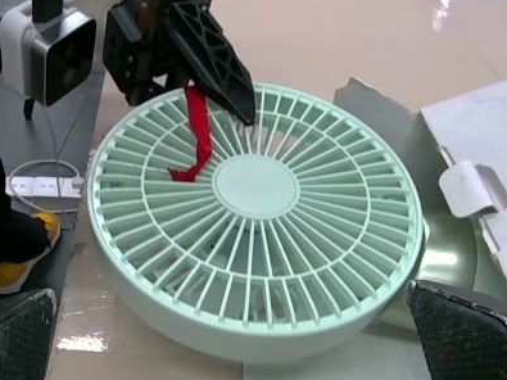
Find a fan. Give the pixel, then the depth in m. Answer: <257, 216>, 0.21 m
